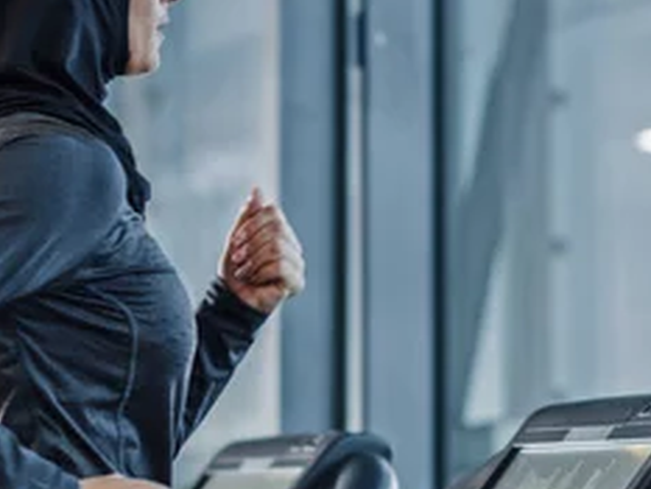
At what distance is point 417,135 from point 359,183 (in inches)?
5.0

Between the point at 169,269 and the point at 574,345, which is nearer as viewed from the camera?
the point at 169,269

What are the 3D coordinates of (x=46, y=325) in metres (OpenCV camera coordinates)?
(-0.21, 0.06, 1.89)

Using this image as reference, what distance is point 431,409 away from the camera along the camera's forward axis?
4.11m

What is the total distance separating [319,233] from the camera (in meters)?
4.17

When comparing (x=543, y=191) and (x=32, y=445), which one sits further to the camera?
(x=543, y=191)

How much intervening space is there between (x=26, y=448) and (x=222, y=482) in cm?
163

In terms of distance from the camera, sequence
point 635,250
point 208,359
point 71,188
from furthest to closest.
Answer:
point 635,250, point 208,359, point 71,188

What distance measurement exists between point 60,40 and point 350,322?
225 centimetres

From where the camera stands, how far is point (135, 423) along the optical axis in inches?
76.8

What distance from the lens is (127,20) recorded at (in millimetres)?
2012

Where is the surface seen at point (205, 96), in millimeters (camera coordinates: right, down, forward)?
(-245, -302, 5029)

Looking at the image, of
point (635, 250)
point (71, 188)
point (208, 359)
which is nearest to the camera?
point (71, 188)

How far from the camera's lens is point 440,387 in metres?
4.14

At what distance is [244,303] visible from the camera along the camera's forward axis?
89.1 inches

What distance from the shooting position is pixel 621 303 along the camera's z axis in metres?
3.72

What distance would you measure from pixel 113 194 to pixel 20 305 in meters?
0.11

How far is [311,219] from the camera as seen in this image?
13.6 feet

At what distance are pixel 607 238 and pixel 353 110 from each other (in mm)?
606

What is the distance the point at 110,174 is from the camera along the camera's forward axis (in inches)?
74.5

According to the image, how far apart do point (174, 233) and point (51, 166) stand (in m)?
3.27

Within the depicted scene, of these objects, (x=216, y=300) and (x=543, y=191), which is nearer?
(x=216, y=300)

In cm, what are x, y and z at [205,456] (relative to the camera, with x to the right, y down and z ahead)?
(-23, 42, 481)
